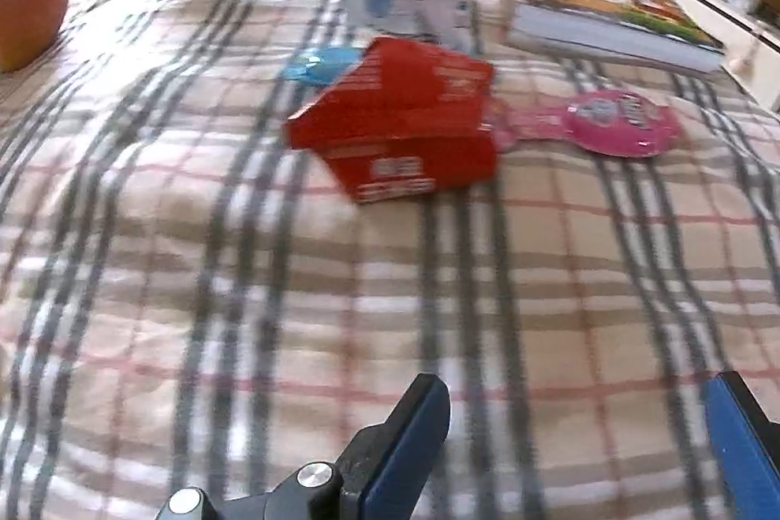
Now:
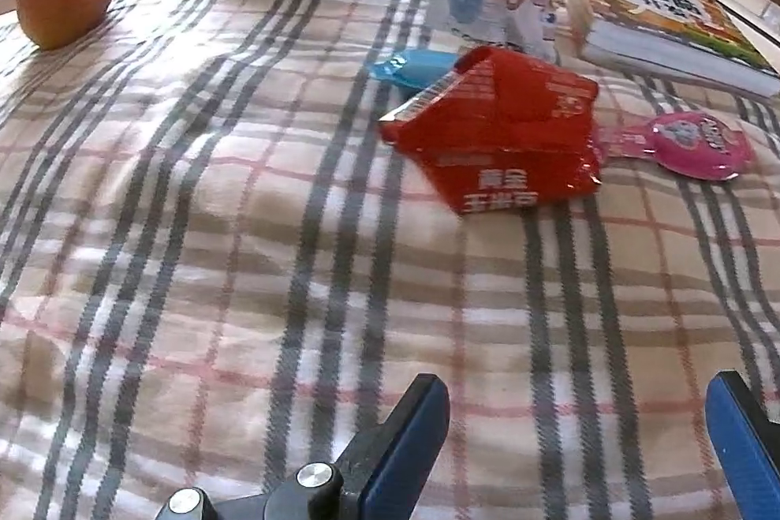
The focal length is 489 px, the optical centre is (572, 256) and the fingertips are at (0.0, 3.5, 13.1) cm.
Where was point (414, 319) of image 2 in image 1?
[308, 308]
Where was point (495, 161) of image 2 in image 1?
[387, 149]
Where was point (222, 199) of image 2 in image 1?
[140, 204]
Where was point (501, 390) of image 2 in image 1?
[389, 377]
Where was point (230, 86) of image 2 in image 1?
[160, 96]
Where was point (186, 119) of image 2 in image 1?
[117, 131]
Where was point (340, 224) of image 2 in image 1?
[244, 221]
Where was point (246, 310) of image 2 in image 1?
[161, 307]
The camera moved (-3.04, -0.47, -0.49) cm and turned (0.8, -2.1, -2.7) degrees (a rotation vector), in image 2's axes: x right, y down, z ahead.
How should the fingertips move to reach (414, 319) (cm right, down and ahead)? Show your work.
Same point in image 1: (308, 308)
Lens distortion: too large to triangulate
Depth ≈ 14.7 cm
Right of the camera ≈ -5.0 cm
Down from the camera ≈ 2.0 cm
Offset = (right, down, depth) - fingertips = (-5.0, 2.0, 14.7) - (0.0, 3.5, 13.1) = (-5.0, -1.5, 1.6) cm
Would the fingertips close on that exact spot? no
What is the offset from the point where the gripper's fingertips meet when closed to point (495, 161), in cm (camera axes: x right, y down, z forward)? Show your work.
Same point in image 1: (387, 149)
Lens distortion: too large to triangulate
Depth ≈ 16.6 cm
Right of the camera = (x - centre x) * depth / focal length = (495 - 572) * 16.6 / 489 = -2.6 cm
Down from the camera = (y - centre y) * depth / focal length = (161 - 256) * 16.6 / 489 = -3.2 cm
Offset = (right, down, depth) - fingertips = (-2.6, -3.2, 16.6) - (0.0, 3.5, 13.1) = (-2.6, -6.7, 3.5) cm
Would the fingertips close on that exact spot? no
